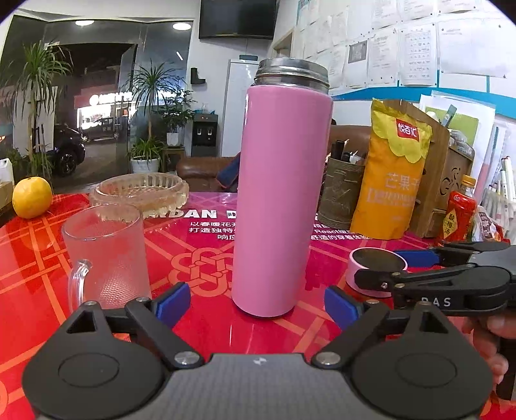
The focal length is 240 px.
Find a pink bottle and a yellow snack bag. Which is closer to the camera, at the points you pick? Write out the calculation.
Pink bottle: at (287, 121), depth ≈ 15.6 cm
Yellow snack bag: at (400, 139), depth ≈ 36.0 cm
Compare the depths: 15.6 < 36.0
Closer to the camera: pink bottle
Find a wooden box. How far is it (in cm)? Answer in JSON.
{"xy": [447, 165], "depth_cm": 39.6}
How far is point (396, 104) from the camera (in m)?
0.496
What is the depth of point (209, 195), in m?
0.542
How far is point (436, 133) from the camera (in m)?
0.386
